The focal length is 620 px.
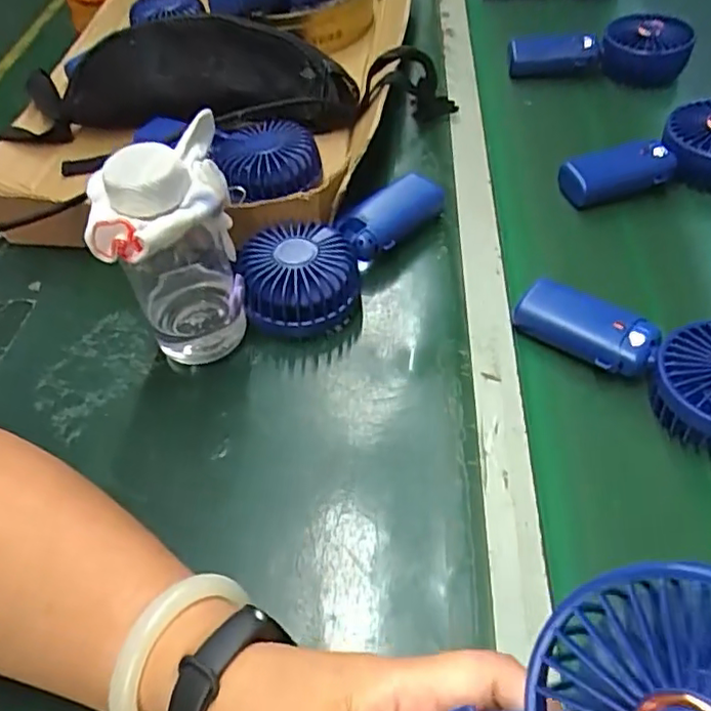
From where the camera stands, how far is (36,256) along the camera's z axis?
0.517 meters

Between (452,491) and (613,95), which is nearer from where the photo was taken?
(452,491)

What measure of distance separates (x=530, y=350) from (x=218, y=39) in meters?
0.376

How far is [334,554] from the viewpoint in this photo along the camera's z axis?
35.0 cm

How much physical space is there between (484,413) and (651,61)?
461mm

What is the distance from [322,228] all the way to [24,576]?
0.288m

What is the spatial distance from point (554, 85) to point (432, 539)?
1.737 feet

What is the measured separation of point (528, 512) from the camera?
36.2 cm

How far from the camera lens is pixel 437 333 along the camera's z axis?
1.442ft

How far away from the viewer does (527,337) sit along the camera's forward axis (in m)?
0.454

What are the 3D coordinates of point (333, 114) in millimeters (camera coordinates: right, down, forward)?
(-20, -220, 566)

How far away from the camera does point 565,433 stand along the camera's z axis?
0.491 metres

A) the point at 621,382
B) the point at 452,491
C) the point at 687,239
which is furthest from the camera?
the point at 687,239

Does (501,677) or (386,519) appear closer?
(501,677)

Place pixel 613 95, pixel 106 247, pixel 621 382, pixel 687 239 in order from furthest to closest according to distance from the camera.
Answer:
1. pixel 613 95
2. pixel 687 239
3. pixel 621 382
4. pixel 106 247

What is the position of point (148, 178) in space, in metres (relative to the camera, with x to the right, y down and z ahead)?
(-0.111, -0.094, 0.332)

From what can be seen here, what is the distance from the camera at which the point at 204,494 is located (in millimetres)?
385

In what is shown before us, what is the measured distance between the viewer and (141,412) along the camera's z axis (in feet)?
1.381

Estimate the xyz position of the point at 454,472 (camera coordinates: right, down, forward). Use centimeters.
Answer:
(5.9, 7.0, 37.4)

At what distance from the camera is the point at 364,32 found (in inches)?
28.69

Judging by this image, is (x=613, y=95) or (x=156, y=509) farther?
(x=613, y=95)

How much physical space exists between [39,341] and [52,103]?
26.7cm

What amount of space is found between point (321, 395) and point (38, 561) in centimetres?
19.7
